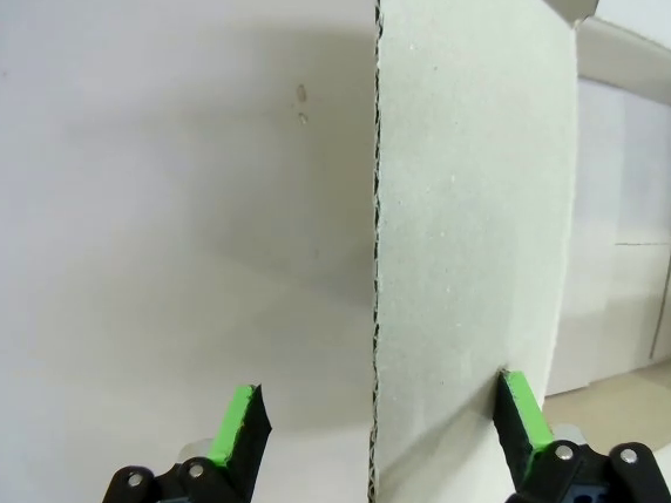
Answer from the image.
Can you tell how far the spot at pixel 336,497 is from the camera?
a: 0.29 m
b: 0.52 m
c: 0.16 m
d: 0.95 m
Answer: a
distance from camera to the spot at pixel 390,494?
a: 0.13 m
b: 0.06 m
Answer: a
Report the depth value at the spot at pixel 216,95.
a: 0.06 m
b: 0.41 m
c: 0.12 m
d: 0.22 m
Answer: d
Farther one, the spot at pixel 114,245 or the spot at pixel 394,457?
a: the spot at pixel 114,245
b: the spot at pixel 394,457
Answer: a
The spot at pixel 384,273 is how far from the camera?
a: 0.08 m
b: 0.06 m
c: 0.11 m
d: 0.04 m
Answer: c
How far do you reckon the spot at pixel 216,95 is from the spot at pixel 336,497?
a: 0.29 m
b: 0.48 m
Answer: a
the depth at the spot at pixel 1,147?
a: 0.20 m
b: 0.12 m
Answer: a
